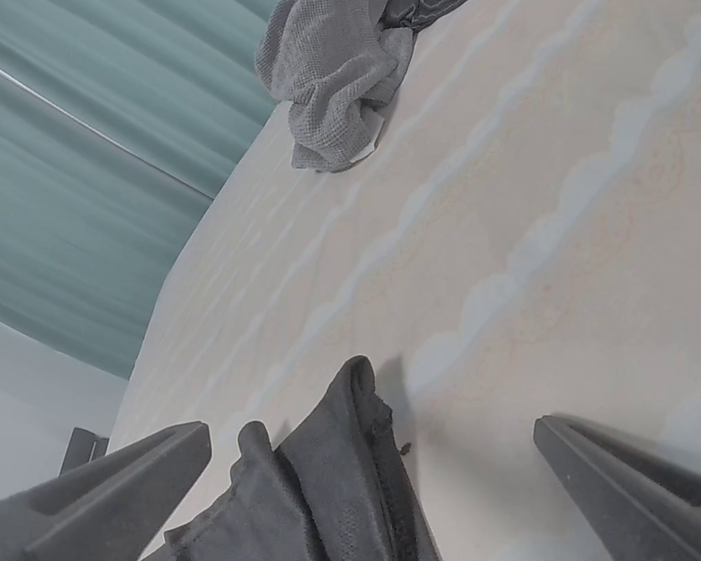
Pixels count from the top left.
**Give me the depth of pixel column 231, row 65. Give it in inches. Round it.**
49

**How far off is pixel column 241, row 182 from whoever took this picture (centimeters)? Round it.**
77

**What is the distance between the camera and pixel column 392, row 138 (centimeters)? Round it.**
25

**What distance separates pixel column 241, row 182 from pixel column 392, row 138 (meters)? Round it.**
0.60

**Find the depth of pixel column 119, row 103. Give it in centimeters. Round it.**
124

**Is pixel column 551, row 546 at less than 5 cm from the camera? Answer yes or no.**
no

